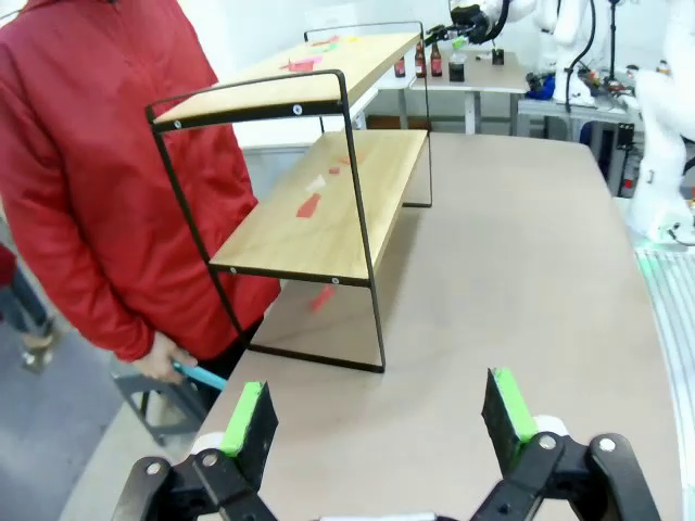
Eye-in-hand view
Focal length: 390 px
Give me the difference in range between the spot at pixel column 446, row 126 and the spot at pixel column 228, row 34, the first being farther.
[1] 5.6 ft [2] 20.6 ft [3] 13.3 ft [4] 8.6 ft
1
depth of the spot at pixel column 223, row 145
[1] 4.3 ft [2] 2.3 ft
2
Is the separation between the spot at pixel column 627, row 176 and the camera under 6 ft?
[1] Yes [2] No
2
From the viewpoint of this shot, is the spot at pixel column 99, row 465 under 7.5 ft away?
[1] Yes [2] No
1
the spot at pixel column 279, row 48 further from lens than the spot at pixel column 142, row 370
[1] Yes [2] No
1
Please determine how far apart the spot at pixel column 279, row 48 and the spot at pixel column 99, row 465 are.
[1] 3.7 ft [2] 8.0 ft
2
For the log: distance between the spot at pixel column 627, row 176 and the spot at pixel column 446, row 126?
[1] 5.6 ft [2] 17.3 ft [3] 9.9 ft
1
